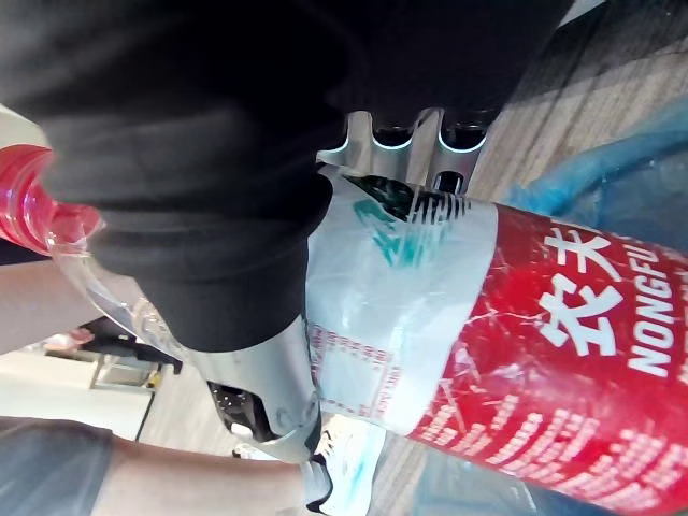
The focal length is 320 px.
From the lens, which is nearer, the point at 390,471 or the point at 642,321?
the point at 642,321

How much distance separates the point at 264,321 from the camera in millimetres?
68

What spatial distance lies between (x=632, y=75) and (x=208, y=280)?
589mm

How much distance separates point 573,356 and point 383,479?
59.1 cm

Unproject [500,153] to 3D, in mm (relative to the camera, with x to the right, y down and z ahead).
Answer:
(276, -195, 549)

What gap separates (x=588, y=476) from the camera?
0.083m

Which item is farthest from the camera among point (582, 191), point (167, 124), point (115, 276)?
point (582, 191)

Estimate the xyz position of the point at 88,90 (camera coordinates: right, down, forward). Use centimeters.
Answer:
(-3.1, -2.3, 4.1)

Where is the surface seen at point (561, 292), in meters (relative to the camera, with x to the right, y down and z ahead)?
(0.054, 0.006, 0.078)

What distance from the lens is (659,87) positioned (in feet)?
1.249

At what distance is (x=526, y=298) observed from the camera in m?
0.078

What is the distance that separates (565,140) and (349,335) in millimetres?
536

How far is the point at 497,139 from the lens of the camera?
56.2 centimetres

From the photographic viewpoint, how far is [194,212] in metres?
0.052

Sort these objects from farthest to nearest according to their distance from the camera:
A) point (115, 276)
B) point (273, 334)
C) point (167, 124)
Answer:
point (115, 276) > point (273, 334) > point (167, 124)

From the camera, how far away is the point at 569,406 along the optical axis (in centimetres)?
7.6

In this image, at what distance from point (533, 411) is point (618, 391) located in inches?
0.74

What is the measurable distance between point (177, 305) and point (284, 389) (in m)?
0.031

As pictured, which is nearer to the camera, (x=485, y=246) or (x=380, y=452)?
(x=485, y=246)

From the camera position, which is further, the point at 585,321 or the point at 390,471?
the point at 390,471

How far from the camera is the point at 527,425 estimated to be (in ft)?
0.263

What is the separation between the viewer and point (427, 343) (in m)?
0.079

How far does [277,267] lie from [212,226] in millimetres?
15
